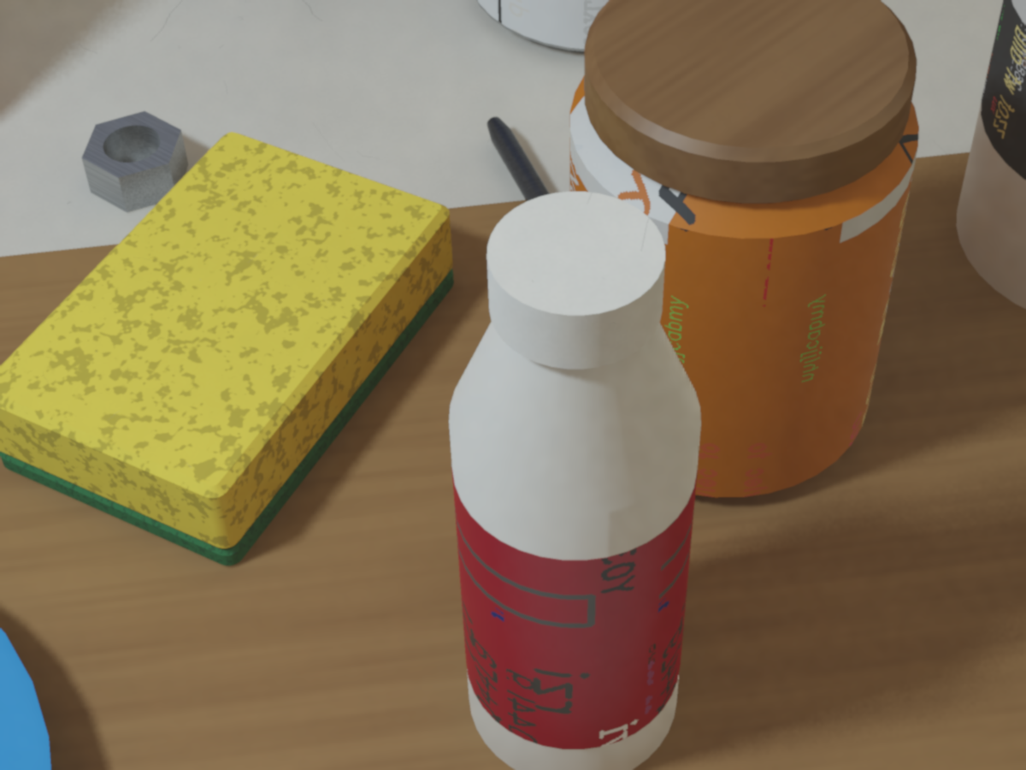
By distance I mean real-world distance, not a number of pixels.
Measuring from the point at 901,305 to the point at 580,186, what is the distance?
0.13 metres

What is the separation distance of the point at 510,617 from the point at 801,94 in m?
0.12

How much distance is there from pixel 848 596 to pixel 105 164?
242 mm

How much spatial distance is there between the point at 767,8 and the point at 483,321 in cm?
13.0

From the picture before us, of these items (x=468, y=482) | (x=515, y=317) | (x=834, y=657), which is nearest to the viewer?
(x=515, y=317)

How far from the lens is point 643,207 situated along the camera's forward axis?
37.5 cm

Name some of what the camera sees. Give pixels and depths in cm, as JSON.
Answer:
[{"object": "nut", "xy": [134, 160], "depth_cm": 53.1}, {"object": "sponge", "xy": [224, 345], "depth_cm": 43.8}]

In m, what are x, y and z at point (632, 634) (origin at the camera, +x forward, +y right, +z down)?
(0.350, 0.023, 0.049)

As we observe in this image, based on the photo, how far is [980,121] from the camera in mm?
474

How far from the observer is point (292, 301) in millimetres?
447

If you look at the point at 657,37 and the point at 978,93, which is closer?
the point at 657,37

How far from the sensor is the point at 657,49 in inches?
14.92

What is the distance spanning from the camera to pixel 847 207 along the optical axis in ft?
1.22

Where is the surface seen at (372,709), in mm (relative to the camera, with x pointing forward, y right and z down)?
(402, -32, 73)

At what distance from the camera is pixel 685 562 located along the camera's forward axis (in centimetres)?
35.2

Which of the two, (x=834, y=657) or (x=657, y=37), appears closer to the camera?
(x=657, y=37)

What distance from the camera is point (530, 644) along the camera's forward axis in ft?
1.15

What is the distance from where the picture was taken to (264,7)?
0.58m
